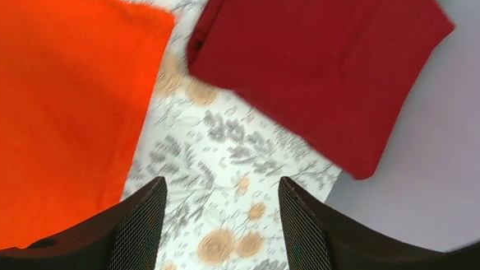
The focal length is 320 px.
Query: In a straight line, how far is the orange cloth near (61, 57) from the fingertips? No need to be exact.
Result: approximately 16 centimetres
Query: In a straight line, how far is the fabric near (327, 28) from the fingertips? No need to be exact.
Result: approximately 22 centimetres
